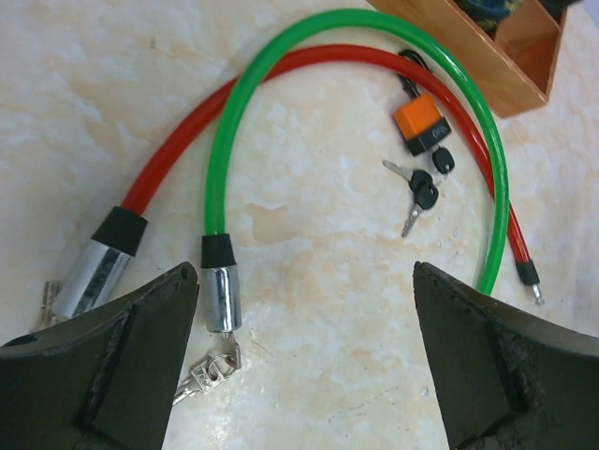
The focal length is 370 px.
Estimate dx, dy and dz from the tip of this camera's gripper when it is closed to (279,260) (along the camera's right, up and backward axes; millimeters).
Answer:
(-18, -5, -107)

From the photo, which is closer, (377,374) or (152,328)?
(152,328)

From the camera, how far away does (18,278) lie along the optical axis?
0.611 feet

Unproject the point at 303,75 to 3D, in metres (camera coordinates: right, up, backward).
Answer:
(-0.001, 0.113, -0.275)

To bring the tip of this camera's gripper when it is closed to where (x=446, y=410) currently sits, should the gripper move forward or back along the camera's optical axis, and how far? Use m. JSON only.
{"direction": "back", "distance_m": 0.035}

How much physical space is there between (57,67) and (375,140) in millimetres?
223

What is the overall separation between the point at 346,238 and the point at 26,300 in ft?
0.67

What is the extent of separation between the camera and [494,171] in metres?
0.35

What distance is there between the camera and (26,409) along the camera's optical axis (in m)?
0.06

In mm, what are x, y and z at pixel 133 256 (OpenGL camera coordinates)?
(-94, -17, -200)

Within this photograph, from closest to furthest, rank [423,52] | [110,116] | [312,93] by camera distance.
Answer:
[110,116] → [312,93] → [423,52]

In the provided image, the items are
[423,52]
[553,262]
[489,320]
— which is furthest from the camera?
[553,262]

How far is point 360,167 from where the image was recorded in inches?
11.63

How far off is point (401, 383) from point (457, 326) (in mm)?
223

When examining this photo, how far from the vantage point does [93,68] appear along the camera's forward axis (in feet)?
0.69

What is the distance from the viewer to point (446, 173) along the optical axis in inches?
12.70

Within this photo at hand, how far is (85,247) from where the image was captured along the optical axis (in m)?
0.19

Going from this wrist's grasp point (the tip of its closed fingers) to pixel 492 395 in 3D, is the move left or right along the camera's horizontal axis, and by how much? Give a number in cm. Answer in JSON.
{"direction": "right", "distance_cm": 4.4}

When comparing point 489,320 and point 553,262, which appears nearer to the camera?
point 489,320

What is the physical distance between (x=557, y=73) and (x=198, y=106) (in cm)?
46.1

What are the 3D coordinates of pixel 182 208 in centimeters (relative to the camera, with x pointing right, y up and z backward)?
(-7.6, 1.1, -22.7)

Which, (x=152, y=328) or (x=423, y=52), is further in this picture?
(x=423, y=52)

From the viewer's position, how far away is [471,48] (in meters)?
0.32

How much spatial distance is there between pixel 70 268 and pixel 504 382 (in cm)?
20.8

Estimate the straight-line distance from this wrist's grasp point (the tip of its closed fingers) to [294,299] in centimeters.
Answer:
11.6

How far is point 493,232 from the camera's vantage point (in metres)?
0.36
